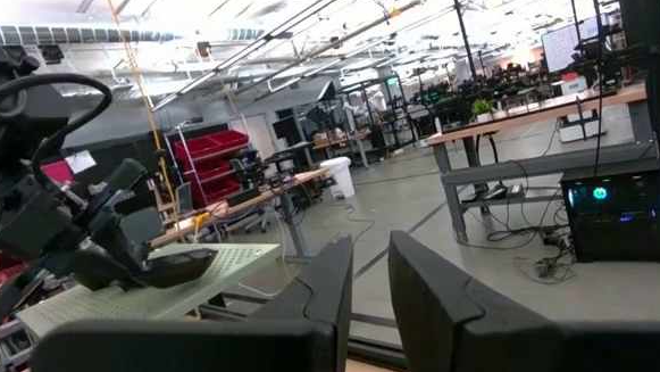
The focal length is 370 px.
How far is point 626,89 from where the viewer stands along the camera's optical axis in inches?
79.10

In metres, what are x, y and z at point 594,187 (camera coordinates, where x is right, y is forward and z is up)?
(1.388, 1.906, -0.006)

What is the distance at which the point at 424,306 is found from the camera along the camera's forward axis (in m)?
0.073

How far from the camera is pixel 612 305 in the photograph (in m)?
1.612

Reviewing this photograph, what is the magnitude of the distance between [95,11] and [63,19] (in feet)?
1.183

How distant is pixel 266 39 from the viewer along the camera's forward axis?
4.573 m

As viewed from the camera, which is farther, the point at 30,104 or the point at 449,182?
the point at 449,182

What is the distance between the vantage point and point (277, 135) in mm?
4912

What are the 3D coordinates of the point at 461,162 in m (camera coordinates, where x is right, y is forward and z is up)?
(1.046, 2.912, 0.189)

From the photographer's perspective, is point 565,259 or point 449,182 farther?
point 449,182

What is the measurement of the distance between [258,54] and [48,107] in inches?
190.15

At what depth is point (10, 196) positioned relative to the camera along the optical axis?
0.326 m

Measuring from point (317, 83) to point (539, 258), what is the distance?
376.0cm

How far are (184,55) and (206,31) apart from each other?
61.7 cm

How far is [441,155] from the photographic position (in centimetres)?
260.7

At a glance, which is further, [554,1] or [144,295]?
[554,1]

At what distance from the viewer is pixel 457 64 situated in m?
4.983

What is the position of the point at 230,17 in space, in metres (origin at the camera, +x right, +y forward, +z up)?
(-1.159, 4.228, 1.947)

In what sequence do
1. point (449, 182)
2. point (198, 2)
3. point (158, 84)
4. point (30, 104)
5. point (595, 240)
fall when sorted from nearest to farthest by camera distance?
point (30, 104)
point (595, 240)
point (449, 182)
point (198, 2)
point (158, 84)

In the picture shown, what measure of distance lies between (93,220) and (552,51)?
4133 mm

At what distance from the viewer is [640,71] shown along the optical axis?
7.013 feet

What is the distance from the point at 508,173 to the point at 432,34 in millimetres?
3148

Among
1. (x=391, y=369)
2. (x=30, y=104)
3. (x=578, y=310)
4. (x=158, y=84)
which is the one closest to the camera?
(x=30, y=104)
